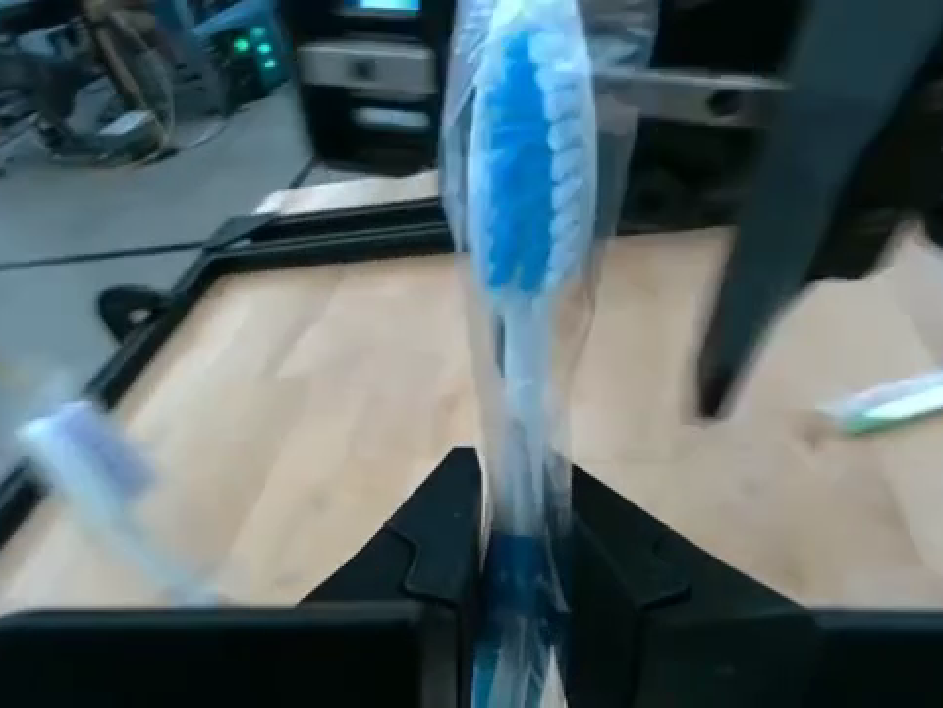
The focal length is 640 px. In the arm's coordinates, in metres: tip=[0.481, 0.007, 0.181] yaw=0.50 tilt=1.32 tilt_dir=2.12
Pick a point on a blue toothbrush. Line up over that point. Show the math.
Blue toothbrush: at (511, 235)
Where the gripper would land: below the picture
Gap right in the picture ≈ 0.008 m
Gap up in the picture ≈ -0.011 m (measured in the arm's xy plane; from this camera angle, the point appears above the landing spot)
Picture right, in the arm's axes = (cos(yaw), sin(yaw)) = (cos(0.50), sin(0.50)) = (0.878, 0.479)
Picture up, in the arm's axes = (-sin(yaw), cos(yaw)) = (-0.479, 0.878)
Move = gap right × picture right + gap up × picture up = 0.008 × (0.878, 0.479) + (-0.011) × (-0.479, 0.878) = (0.012, -0.006) m
Goal = tip + move = (0.481, 0.007) + (0.012, -0.006) = (0.493, 0.001) m
Length of the move = √(0.012² + (-0.006)²) = 0.013 m
Lined up to begin with (within 0.02 m)? 0.013 < 0.02, so yes
